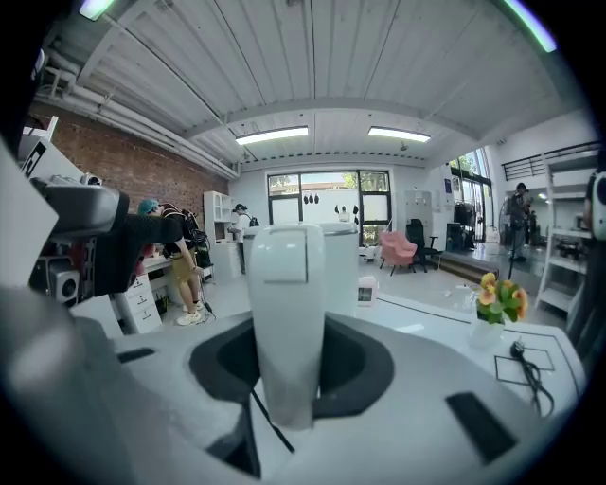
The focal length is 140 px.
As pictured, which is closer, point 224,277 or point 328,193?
point 224,277

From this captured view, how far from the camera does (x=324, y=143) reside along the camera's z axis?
275.7 cm

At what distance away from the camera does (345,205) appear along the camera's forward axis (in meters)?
3.693

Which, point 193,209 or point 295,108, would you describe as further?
point 193,209

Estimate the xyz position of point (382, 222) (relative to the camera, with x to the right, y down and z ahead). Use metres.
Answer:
(2.387, -0.545, 3.596)

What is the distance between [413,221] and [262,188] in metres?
3.869

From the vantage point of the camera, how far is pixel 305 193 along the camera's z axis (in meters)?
3.805

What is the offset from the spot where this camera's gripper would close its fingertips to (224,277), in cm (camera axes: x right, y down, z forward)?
(-152.1, 70.8, 276.3)

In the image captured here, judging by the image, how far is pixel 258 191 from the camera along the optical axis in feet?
12.337

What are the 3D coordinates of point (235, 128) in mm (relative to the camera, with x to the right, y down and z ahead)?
(-1066, -2006, 2032)

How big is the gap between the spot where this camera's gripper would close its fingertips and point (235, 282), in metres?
2.938

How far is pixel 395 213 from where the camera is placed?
3.298m

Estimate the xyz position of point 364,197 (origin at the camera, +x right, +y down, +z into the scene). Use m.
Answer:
(1.853, -1.204, 3.581)

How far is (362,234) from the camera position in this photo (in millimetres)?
3733

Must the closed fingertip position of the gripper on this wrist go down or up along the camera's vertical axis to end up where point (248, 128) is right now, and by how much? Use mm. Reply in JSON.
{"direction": "up", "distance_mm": 2088}

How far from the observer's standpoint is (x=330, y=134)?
2402 mm

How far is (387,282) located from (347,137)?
9.652 ft

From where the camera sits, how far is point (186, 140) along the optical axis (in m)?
1.807

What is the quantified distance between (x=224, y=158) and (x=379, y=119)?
3.459m

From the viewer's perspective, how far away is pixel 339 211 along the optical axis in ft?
12.271

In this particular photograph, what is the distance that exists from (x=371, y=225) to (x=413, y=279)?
1.923m

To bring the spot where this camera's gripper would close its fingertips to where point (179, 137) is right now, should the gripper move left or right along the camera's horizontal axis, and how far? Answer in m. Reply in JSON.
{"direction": "left", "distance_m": 1.782}

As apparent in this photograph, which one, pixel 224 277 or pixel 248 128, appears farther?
pixel 224 277

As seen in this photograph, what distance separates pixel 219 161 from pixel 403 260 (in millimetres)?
4239

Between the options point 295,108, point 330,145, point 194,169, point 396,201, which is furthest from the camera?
point 396,201

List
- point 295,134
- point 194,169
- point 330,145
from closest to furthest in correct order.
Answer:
point 295,134 → point 194,169 → point 330,145

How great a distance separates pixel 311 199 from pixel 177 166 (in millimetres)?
3169
